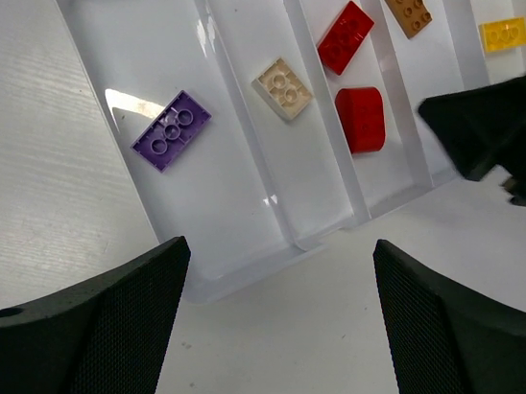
If this shot were printed on clear film and looked at from the front, would the red lego seen at (341, 43) appear on the right or left of the square yellow brick seen at (501, 34)?
left
Measuring how far the red lego seen at (341, 43) is from the purple lego seen at (183, 118), with the tape's end hooked on the red lego seen at (341, 43), which way does the tape run across the photo: right or left?
left
If this image were projected onto a see-through screen, is the purple lego seen at (183, 118) on the left or right for viewers behind the screen?
right
